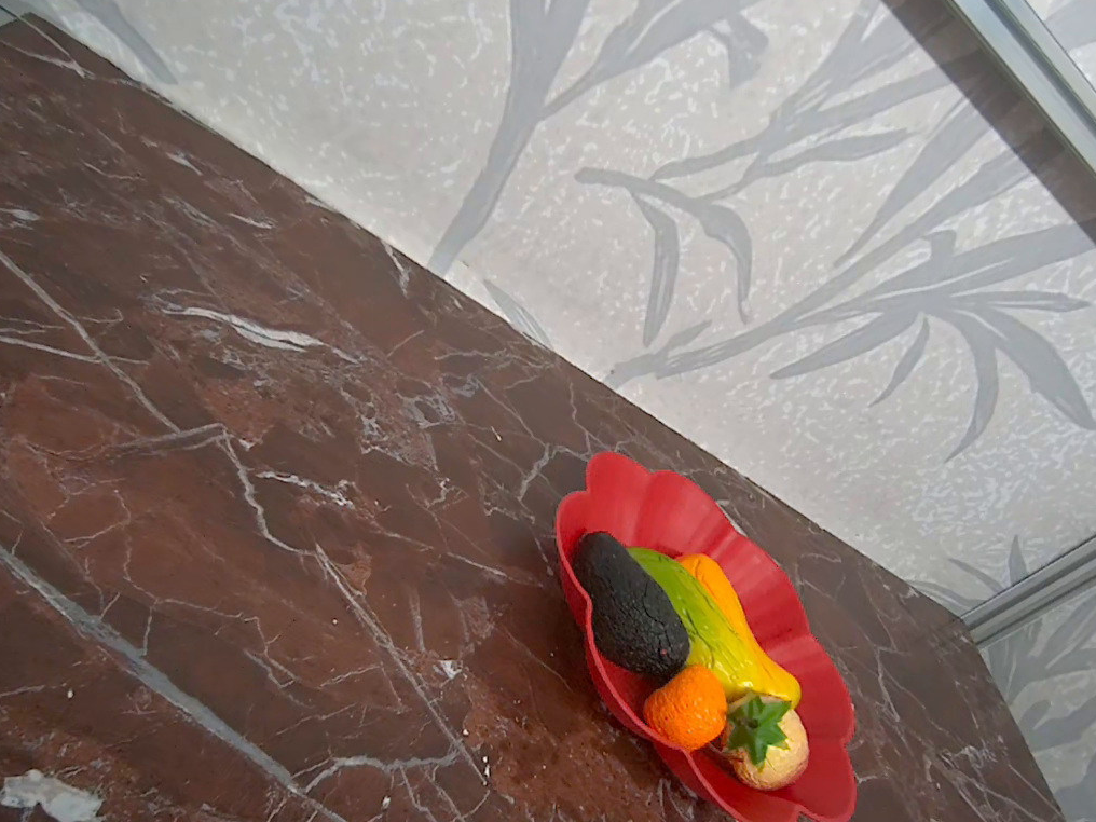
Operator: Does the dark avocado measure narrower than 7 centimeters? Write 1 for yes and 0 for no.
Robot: 1
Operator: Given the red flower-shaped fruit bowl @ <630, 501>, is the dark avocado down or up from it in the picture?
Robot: Down
